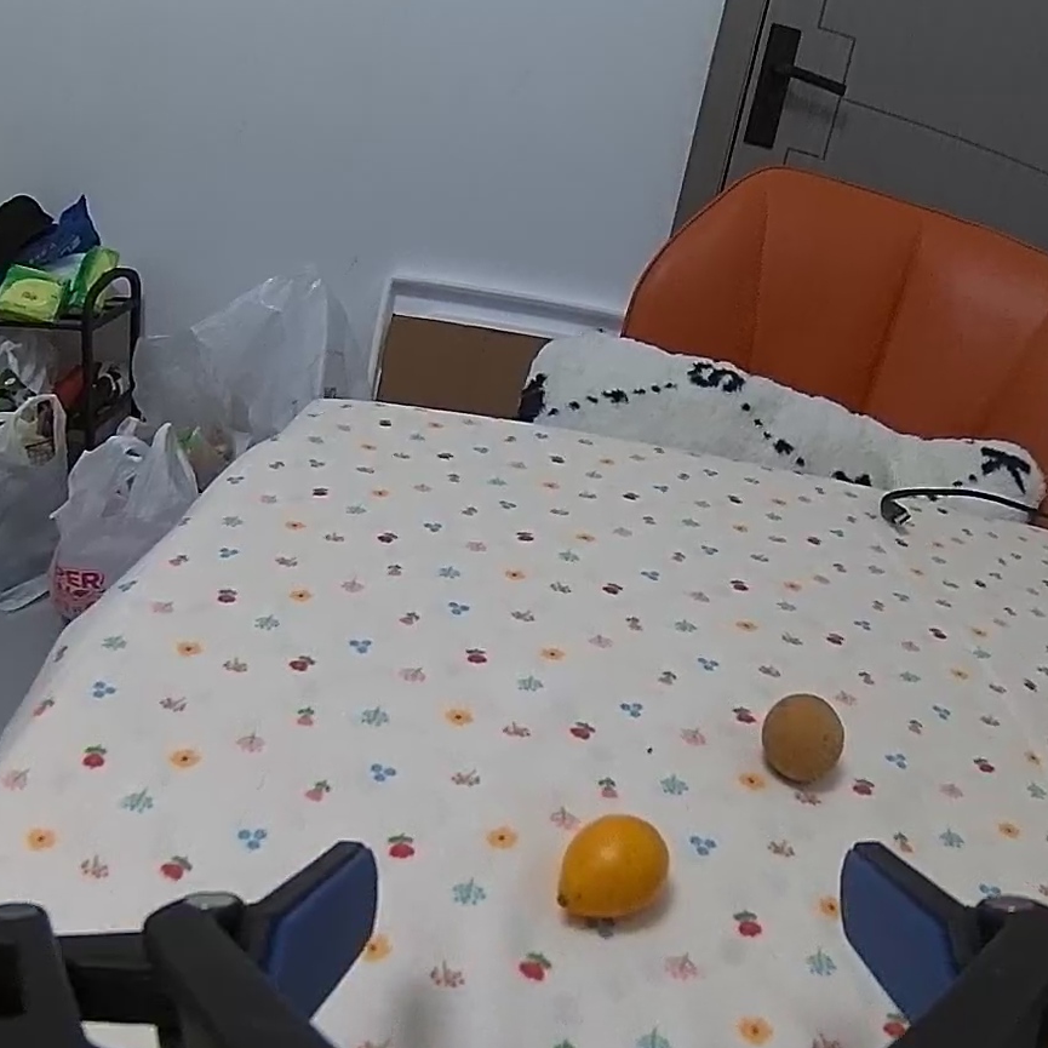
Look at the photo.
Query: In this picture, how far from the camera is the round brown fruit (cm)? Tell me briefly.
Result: Its depth is about 26.3 centimeters.
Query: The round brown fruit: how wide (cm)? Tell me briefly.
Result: It measures about 2.6 centimeters.
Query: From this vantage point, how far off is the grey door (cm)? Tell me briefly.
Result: 126.2 centimeters or so.
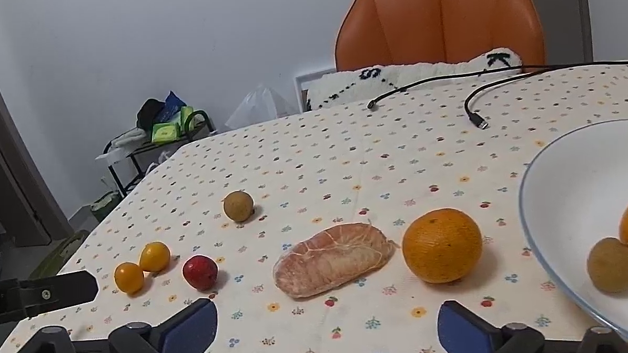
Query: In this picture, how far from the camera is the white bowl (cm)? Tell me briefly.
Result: Its depth is about 21.3 centimeters.
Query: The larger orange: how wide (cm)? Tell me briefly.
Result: It measures about 4.3 centimeters.
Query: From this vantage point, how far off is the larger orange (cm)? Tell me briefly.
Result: 19.3 centimeters or so.
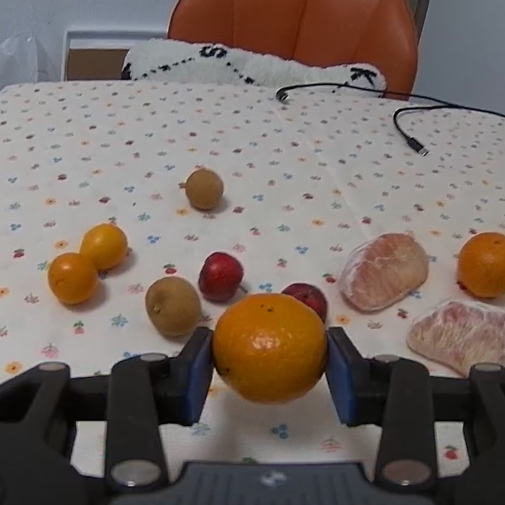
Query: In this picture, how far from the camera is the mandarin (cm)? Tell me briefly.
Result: Its depth is about 13.0 centimeters.
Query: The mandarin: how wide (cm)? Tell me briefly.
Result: It measures about 3.4 centimeters.
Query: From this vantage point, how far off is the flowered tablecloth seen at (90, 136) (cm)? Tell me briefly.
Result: 36.0 centimeters or so.
